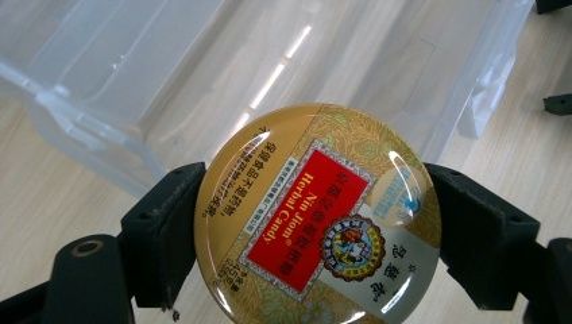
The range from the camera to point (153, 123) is 24.2 centimeters.
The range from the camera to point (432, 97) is 25.0 centimeters.
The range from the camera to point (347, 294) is 7.6 centimeters.
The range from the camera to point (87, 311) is 4.7 centimeters.
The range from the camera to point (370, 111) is 24.5 centimeters.
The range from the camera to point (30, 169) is 23.4 centimeters.
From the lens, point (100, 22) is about 26.0 centimeters away.
